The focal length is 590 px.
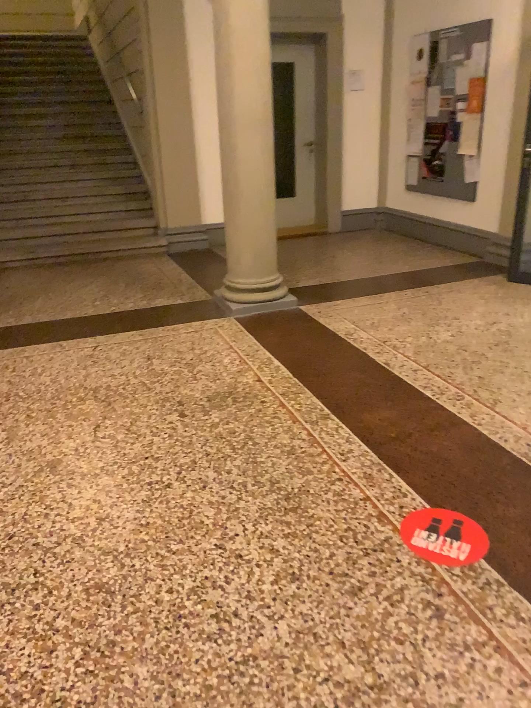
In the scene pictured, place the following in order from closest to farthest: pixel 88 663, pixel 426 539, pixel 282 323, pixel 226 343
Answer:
pixel 88 663, pixel 426 539, pixel 226 343, pixel 282 323

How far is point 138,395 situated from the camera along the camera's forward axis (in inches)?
123

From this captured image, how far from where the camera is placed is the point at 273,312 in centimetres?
433

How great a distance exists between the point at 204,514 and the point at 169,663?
2.08 ft

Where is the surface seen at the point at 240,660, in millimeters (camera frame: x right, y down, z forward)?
(-65, 864, 1607)

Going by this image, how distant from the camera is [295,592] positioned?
182cm

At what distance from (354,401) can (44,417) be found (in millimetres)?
1558

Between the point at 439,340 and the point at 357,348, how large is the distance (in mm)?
545

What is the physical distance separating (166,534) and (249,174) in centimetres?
277

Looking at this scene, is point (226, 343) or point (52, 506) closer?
point (52, 506)

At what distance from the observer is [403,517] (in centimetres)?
213

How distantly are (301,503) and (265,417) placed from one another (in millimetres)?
696

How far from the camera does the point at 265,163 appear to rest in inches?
163

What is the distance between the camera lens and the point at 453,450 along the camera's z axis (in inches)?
100.0

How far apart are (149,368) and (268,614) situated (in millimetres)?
1967

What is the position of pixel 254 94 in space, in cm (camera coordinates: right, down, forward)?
(-7, -170, 394)

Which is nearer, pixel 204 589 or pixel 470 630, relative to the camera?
pixel 470 630

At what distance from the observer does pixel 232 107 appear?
3.99 metres

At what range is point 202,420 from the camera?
112 inches

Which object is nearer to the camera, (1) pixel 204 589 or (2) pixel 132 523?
(1) pixel 204 589

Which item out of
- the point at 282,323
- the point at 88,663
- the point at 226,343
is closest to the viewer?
the point at 88,663

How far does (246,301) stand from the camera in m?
4.37

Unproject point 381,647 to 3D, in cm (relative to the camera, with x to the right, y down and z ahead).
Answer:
(33, 84, 163)
